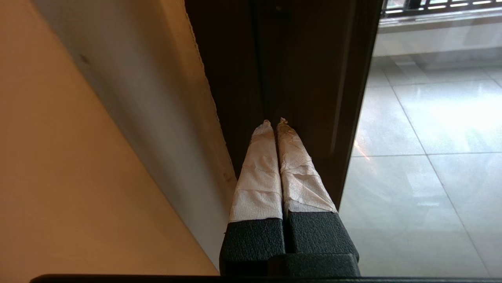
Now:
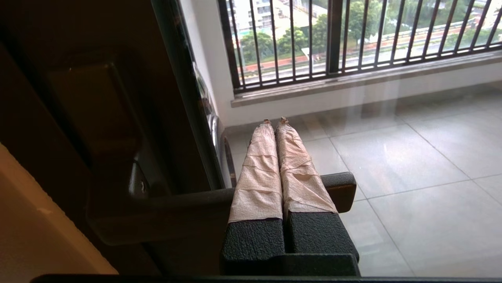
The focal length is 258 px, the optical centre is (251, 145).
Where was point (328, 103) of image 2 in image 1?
[398, 47]
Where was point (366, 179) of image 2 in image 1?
[430, 134]
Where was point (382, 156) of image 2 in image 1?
[454, 112]
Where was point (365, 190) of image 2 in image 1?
[426, 145]
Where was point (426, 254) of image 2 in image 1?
[489, 220]
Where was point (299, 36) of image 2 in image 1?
out of view
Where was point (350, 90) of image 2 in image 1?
[429, 32]
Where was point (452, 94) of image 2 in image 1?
out of view
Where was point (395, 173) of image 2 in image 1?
[466, 132]
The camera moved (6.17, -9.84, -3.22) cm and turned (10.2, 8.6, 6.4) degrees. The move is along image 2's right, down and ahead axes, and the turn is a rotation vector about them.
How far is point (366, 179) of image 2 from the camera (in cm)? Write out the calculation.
Same point in image 1: (430, 134)
Lens distortion: small
With the camera's turn undone = (430, 134) rotated by (-10.2, -8.6, -6.4) degrees = (378, 163)
Disparity in y = 163 − 179 = -16 px
Pixels from centre = 163 − 145 = 18 px
Depth = (focal length × move down − pixels from centre × move ahead) / disparity = (258 × (-9.84) − 18 × (-3.22)) / (-16) = (-2538.72 − (-57.96)) / (-16) = -2480.76 / (-16) = 155.0 cm
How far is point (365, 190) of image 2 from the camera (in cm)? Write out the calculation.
Same point in image 1: (426, 145)
Lens distortion: small
With the camera's turn undone = (426, 145) rotated by (-10.2, -8.6, -6.4) degrees = (377, 173)
Disparity in y = 173 − 190 = -17 px
Pixels from centre = 173 − 145 = 28 px
Depth = (focal length × move down − pixels from centre × move ahead) / disparity = (258 × (-9.84) − 28 × (-3.22)) / (-17) = (-2538.72 − (-90.16)) / (-17) = -2448.56 / (-17) = 144.0 cm
